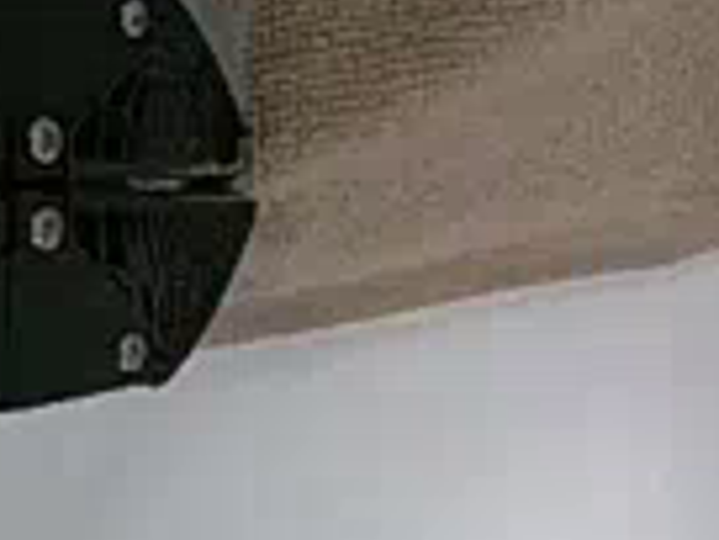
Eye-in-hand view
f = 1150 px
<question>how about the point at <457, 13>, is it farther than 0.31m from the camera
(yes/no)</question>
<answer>No</answer>
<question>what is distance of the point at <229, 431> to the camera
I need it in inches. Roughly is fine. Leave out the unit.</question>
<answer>11</answer>
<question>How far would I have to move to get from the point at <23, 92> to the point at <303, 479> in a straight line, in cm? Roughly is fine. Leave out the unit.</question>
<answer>14</answer>
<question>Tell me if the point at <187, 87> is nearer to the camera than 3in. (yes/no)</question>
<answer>No</answer>
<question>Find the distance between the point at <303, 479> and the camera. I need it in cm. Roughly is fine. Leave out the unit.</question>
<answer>28</answer>
